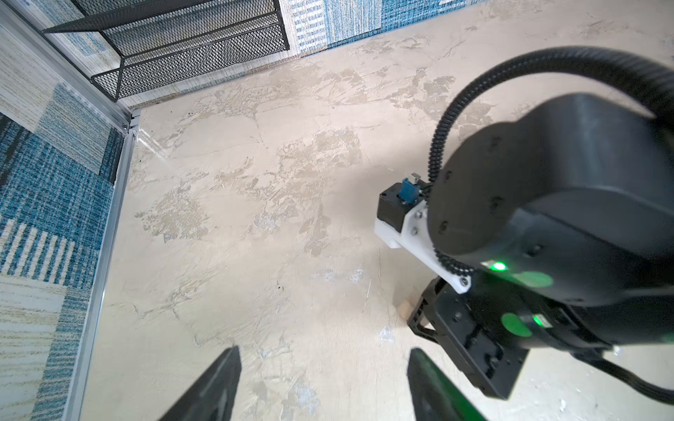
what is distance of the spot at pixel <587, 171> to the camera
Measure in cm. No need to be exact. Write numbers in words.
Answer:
six centimetres
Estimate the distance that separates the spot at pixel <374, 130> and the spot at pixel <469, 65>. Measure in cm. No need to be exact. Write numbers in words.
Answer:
twenty-three centimetres
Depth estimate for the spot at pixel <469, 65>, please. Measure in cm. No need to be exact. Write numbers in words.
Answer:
forty-five centimetres
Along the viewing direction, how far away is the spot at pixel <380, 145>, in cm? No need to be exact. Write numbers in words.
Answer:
thirty-nine centimetres
